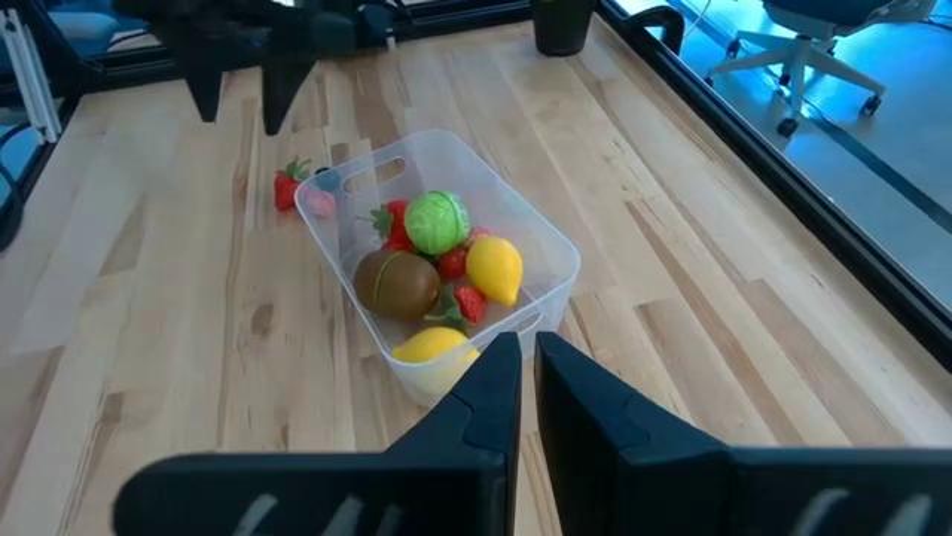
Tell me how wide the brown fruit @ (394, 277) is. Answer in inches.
2.6 in.
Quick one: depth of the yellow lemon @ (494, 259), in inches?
13.0 in.
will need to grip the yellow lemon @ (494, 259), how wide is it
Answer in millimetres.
42 mm.
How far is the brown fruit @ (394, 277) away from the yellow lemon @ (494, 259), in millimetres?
77 mm.
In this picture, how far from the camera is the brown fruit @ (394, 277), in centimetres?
35.3 cm.
